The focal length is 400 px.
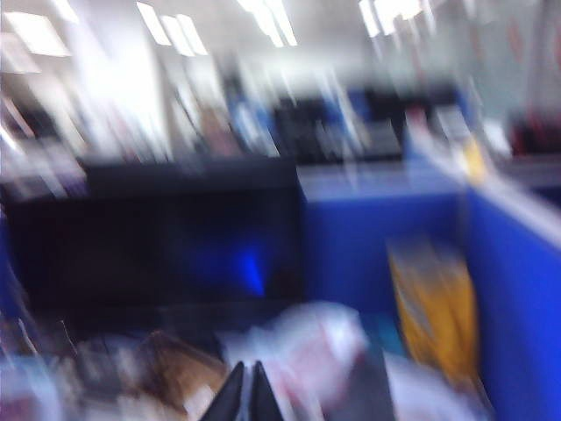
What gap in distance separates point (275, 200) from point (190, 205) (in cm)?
17.3

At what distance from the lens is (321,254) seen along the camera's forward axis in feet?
3.091

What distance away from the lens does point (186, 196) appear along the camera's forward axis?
801mm

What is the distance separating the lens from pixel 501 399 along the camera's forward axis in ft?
2.412

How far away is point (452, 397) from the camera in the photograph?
750 mm

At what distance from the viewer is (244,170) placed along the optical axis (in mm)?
780

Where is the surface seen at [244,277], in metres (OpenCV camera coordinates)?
(-0.089, 0.147, 0.856)

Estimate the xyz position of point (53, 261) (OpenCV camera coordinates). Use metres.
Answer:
(-0.496, 0.112, 0.858)

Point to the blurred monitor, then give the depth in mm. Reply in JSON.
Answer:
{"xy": [158, 236], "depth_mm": 832}

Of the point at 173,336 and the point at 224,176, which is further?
the point at 173,336

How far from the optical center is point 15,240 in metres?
0.844

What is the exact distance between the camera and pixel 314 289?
0.975 metres

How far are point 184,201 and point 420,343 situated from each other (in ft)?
1.964

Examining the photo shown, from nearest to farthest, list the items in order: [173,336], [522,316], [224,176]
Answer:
[522,316]
[224,176]
[173,336]

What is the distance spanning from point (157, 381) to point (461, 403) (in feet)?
2.014

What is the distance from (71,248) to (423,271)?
2.437ft

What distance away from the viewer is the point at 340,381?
2.470 ft
